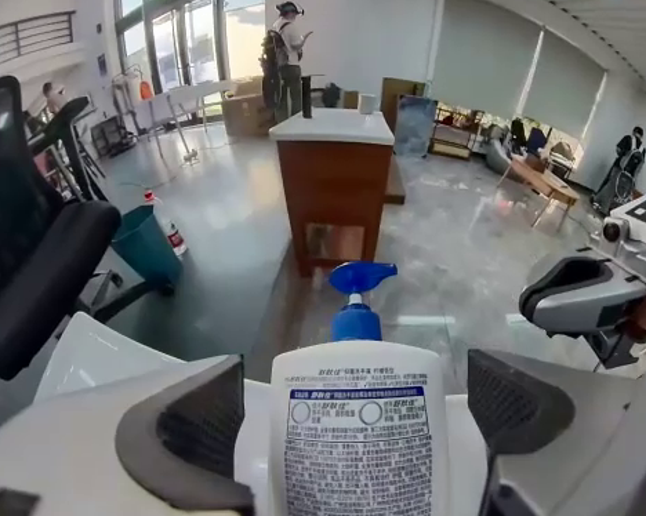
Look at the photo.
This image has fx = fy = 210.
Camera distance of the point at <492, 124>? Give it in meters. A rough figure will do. Its depth is about 2.50 m.
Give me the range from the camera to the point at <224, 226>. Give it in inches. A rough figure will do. Roughly 45 in from the viewpoint.
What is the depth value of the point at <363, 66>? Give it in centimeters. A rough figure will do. Approximately 241 cm.
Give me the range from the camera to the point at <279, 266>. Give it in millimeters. Roughly 891 mm.
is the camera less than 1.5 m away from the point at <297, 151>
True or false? true
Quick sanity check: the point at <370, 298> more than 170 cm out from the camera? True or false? false
